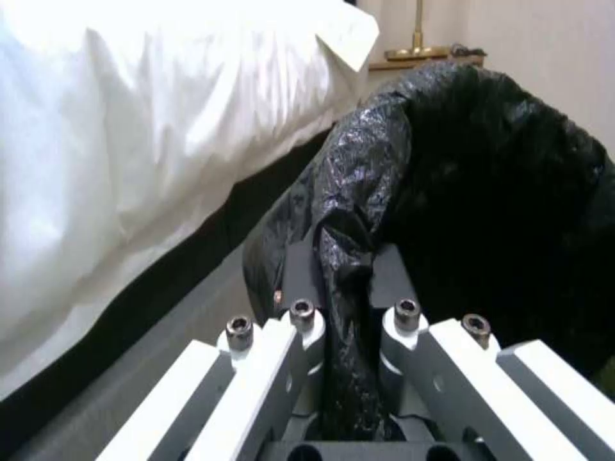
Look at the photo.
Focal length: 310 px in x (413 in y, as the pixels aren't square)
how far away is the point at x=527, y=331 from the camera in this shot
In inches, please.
8.5
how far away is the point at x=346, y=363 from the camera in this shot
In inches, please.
3.8
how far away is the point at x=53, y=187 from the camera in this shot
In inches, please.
10.1
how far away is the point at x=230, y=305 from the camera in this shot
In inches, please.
23.0
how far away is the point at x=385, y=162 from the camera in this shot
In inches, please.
4.8
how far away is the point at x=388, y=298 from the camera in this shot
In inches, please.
4.0
